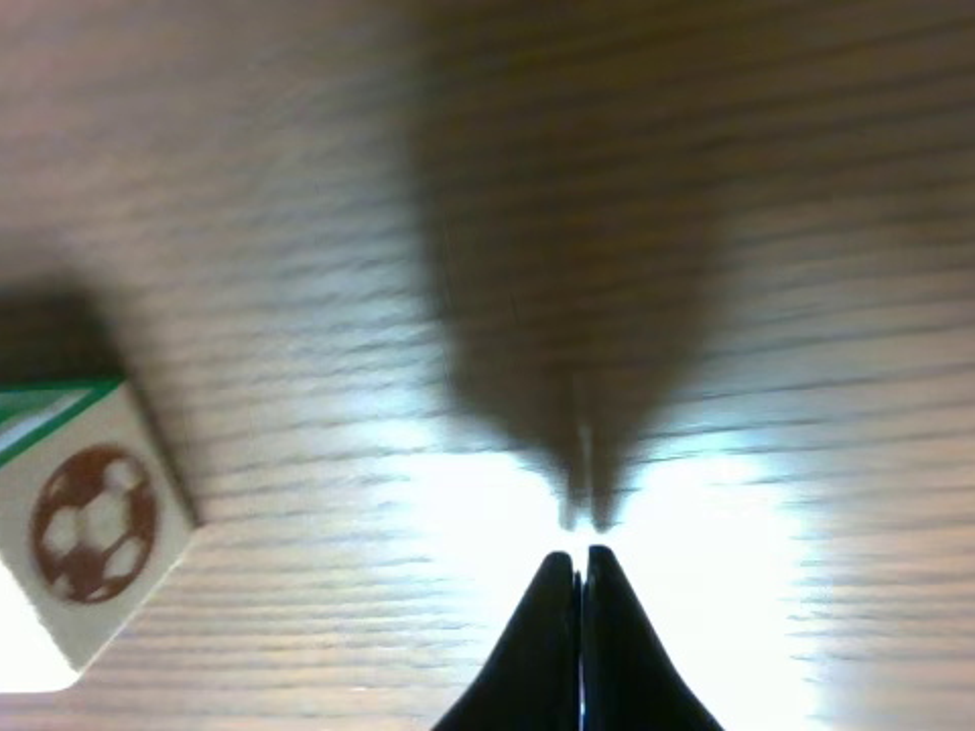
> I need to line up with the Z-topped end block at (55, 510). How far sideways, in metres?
0.067 m to the left
